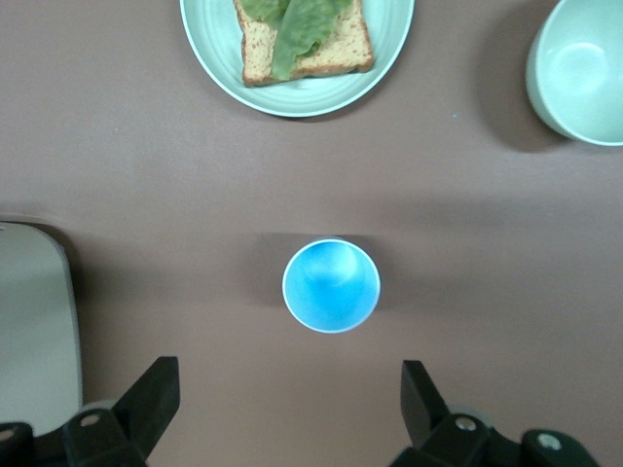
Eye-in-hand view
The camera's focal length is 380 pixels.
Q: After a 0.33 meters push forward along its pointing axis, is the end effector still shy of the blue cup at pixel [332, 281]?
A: No
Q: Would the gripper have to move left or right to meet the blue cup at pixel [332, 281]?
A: The answer is right.
